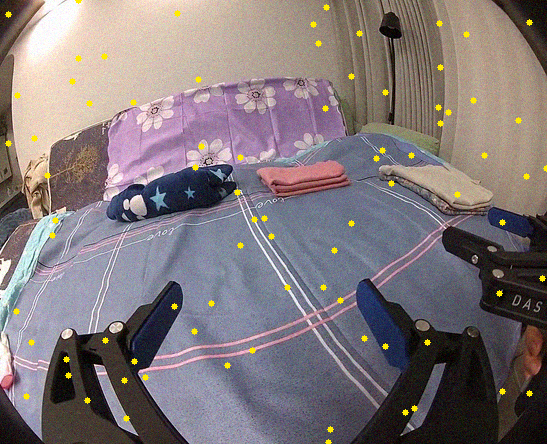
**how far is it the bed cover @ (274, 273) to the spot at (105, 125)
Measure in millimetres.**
roughly 1344 mm

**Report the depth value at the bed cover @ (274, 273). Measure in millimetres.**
Maybe 288 mm.

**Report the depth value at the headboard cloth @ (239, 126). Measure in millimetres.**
Its depth is about 1062 mm.

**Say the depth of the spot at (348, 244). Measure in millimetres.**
It's about 322 mm away.

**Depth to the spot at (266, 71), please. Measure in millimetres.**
The spot at (266, 71) sits about 1146 mm away.

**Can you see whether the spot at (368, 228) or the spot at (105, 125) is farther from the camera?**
It would be the spot at (105, 125).

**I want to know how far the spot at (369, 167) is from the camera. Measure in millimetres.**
Depth: 695 mm.

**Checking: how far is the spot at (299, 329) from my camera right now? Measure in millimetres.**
Roughly 209 mm from the viewpoint.

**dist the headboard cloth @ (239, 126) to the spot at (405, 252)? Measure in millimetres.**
Around 1042 mm, point to point.

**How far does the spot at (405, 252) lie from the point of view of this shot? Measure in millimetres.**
Looks like 283 mm.

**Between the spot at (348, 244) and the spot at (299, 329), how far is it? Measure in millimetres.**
Somewhere around 168 mm.

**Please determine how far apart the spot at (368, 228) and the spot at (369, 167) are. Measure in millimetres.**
About 450 mm, straight-line.

